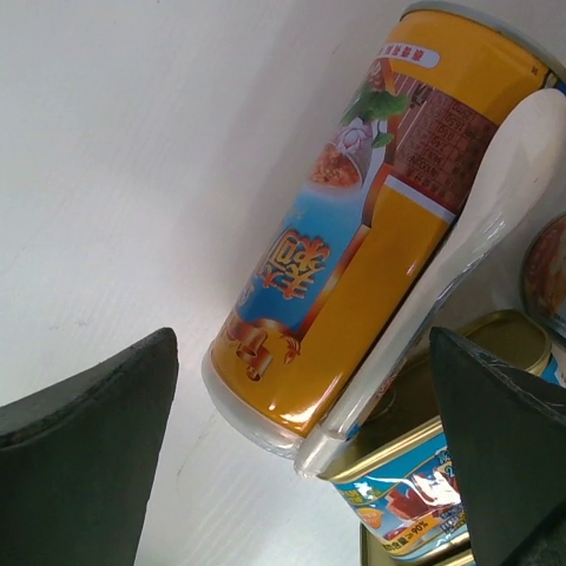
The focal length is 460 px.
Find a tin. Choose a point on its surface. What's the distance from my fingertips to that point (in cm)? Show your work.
Where the fingertips would meet: pixel (302, 341), depth ≈ 14.9 cm
Tin: pixel (382, 195), depth ≈ 13.3 cm
Ahead = object depth - fingertip depth = 13.3 - 14.9 = -1.6 cm
Right of the fingertips ≈ 2.3 cm
Down from the fingertips ≈ -4.4 cm
Total distance = √(ahead² + right² + down²) = √((-1.6)² + 2.3² + (-4.4)²) = 5.2 cm
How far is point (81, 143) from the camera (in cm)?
20.4
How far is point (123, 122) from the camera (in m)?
0.201
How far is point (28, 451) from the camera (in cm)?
7.0
